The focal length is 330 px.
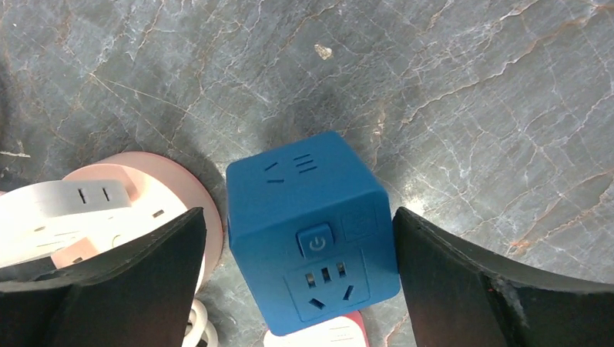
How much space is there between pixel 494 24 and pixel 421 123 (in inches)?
2.28

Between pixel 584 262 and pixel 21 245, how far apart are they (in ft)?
0.955

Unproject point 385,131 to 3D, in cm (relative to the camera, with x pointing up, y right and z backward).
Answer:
(2.3, 4.3, -18.5)

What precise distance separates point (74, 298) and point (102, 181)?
116 mm

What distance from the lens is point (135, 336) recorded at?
3.37 inches

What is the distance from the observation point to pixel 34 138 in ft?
0.687

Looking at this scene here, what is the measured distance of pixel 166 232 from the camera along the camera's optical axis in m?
0.110

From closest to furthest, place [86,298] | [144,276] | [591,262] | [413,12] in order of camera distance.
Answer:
[86,298] → [144,276] → [413,12] → [591,262]

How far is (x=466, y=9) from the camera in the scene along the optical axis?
0.540 feet

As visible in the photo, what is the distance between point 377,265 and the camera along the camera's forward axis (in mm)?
130

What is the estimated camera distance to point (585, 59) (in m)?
0.165

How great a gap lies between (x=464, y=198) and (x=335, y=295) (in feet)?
0.342

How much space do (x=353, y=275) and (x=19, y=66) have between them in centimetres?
22.8

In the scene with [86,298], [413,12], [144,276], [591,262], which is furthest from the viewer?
[591,262]

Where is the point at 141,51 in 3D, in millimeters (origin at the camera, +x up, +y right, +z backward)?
(69, -94, -187)

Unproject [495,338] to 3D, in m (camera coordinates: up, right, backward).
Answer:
(-0.035, 0.041, -0.071)

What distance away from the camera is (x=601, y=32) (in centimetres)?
16.1

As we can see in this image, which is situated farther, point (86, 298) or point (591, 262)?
point (591, 262)

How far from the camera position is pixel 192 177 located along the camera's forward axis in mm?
200

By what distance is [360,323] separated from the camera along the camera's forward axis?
0.204 meters

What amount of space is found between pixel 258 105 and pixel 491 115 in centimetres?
12.6

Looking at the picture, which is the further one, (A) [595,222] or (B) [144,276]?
(A) [595,222]
